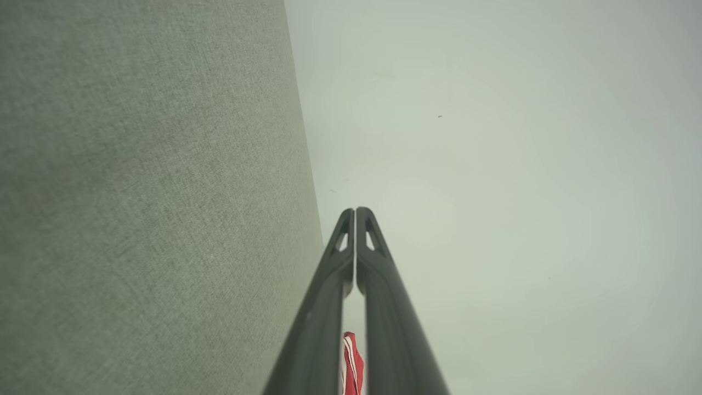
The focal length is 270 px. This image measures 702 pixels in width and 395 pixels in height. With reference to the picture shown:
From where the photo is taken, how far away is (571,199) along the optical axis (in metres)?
0.48

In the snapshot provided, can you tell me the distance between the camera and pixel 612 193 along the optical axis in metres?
0.47

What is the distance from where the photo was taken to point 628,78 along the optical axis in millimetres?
386

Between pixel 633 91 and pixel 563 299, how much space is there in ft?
1.36

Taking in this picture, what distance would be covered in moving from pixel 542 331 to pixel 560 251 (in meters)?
0.22

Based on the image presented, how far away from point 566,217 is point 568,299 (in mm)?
199

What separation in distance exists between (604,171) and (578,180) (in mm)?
42

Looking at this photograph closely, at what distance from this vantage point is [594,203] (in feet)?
1.58

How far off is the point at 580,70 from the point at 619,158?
172 millimetres

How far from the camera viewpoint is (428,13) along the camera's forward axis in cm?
40.3

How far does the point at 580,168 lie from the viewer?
1.512 ft

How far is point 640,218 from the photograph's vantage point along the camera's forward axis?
1.599 feet

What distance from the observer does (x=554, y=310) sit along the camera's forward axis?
1.892 ft

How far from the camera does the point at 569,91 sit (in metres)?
0.42

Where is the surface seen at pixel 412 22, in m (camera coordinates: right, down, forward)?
(0.094, -0.294, 0.412)

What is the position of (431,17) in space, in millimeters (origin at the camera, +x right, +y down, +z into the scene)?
(122, -298, 406)

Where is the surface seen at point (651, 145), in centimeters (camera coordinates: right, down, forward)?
(48.5, -10.4, 40.9)
